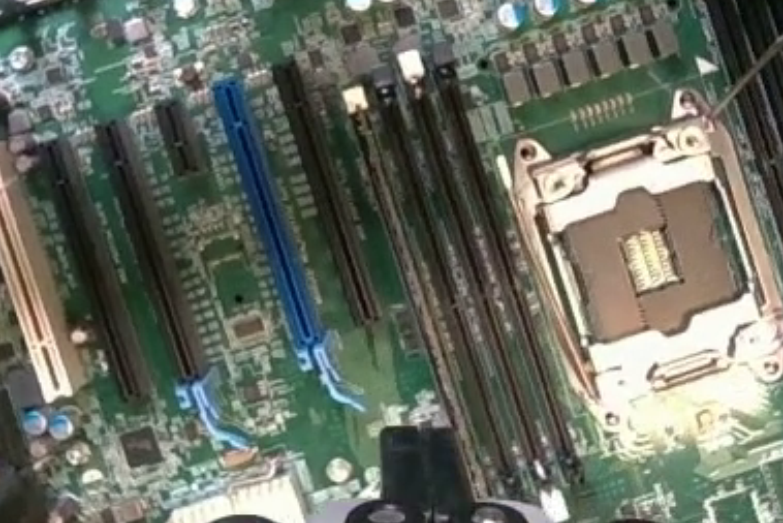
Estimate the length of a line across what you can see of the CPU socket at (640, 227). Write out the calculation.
Real size ≈ 8.3 cm
Edges: (615, 143), (687, 385)
Size in the image = √((687 - 615)² + (385 - 143)²) = 252 px
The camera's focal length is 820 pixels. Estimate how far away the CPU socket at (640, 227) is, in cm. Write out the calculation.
Distance from the camera = focal length · real size / size in the image = 820 · 8.3 / 252 = 27.0 cm
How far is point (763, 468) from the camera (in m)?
0.271
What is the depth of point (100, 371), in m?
0.274
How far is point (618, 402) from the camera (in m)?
0.268
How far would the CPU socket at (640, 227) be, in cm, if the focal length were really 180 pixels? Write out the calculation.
Distance from the camera = focal length · real size / size in the image = 180 · 8.3 / 252 = 5.9 cm
